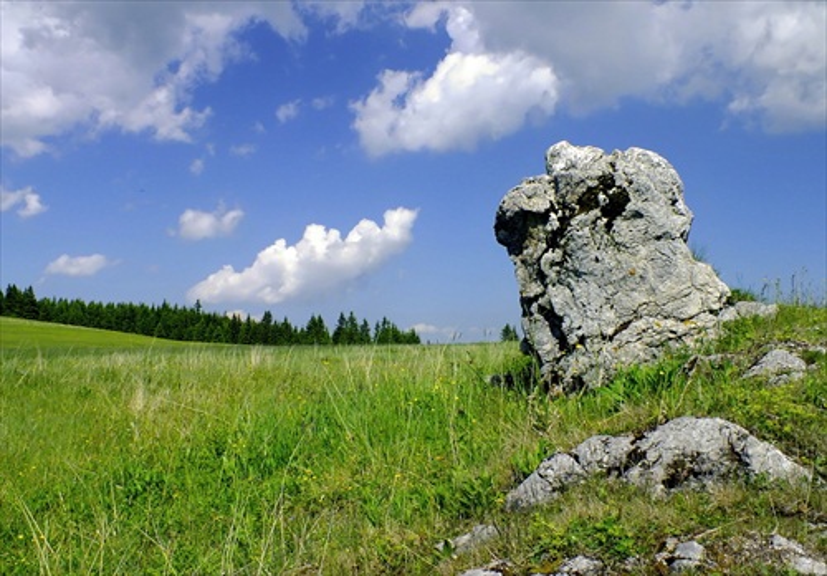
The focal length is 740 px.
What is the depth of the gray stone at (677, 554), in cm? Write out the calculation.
Edges: (655, 555), (706, 555)
Physical size ≈ 30.2 cm
Size in pixels = 706 − 655 = 51 px
Distance from the camera = focal length × physical size ÷ size in pixels = 740 × 30.2 ÷ 51 = 438.2 cm
